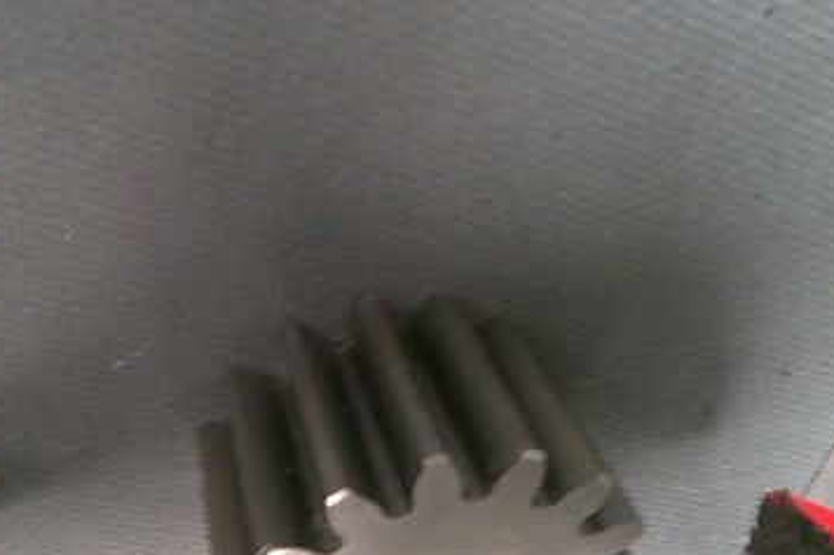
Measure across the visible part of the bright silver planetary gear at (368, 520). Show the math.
Physical span ≈ 3.7 cm
Opposite edges: (211, 547), (613, 480)
Apparent span = sqrt((613 - 211)^2 + (547 - 480)^2) = 408 px
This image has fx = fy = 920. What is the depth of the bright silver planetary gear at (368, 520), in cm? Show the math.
Depth = focal length * physical span / apparent span = 920 * 3.7 / 408 = 8.3 cm
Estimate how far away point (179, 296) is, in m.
0.089
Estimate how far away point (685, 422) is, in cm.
11.1
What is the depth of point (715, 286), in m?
0.100
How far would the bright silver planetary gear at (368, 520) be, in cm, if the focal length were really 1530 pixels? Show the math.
Depth = focal length * physical span / apparent span = 1530 * 3.7 / 408 = 13.9 cm
